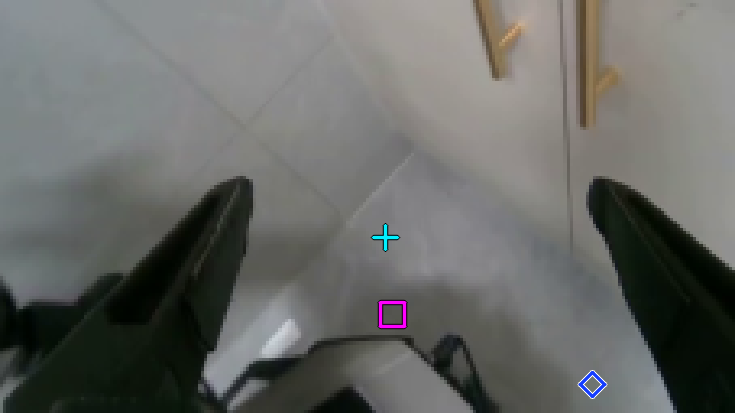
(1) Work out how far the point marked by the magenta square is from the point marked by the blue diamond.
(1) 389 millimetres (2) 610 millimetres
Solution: (1) 389 millimetres
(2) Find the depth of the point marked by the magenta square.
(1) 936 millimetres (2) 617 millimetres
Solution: (1) 936 millimetres
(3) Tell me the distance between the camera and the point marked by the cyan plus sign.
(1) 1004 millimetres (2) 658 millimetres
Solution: (1) 1004 millimetres
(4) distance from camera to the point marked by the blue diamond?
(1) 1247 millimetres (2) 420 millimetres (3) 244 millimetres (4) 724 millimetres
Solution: (4) 724 millimetres
